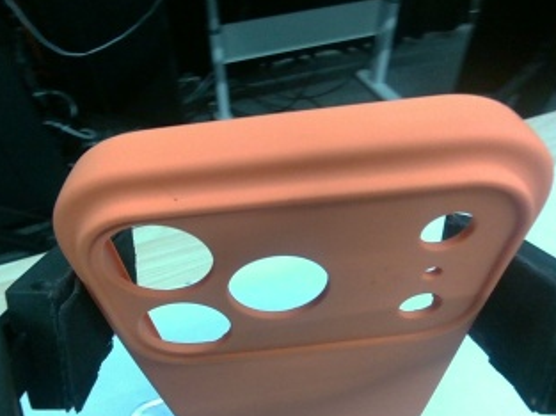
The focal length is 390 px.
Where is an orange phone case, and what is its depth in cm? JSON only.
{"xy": [322, 185], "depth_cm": 5.5}
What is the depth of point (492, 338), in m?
0.08
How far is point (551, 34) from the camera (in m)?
1.28
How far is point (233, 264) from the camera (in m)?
0.07
